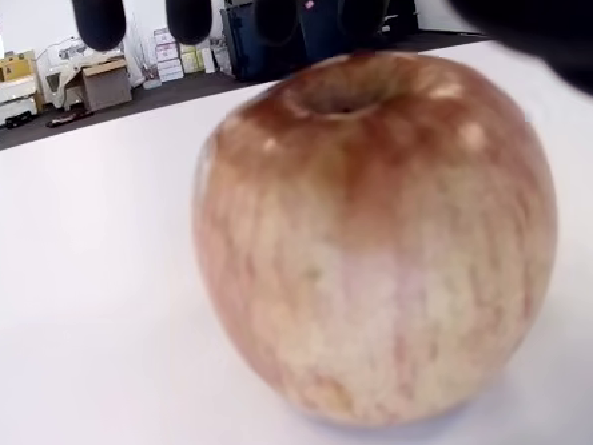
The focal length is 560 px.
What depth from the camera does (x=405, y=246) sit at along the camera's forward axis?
3.16 inches

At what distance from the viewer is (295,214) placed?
0.085 metres

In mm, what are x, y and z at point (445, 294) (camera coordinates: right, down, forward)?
(22, 11, 82)

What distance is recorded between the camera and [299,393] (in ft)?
0.318

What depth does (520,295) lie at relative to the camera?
0.286ft

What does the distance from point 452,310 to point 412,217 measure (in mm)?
16

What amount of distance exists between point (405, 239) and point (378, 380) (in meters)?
0.024

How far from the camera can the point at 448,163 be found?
83 mm

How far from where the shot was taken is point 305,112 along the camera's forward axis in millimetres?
100

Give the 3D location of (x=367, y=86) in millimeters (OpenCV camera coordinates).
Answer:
(14, -27, 109)

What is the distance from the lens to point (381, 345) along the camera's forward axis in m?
0.084

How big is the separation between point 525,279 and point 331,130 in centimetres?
4.1

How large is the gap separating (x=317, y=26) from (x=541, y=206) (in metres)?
4.225

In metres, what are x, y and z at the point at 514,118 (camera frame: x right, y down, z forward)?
(0.040, -0.018, 0.095)

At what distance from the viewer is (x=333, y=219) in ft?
0.270

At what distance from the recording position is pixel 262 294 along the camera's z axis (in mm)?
89

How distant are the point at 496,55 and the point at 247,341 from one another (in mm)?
581
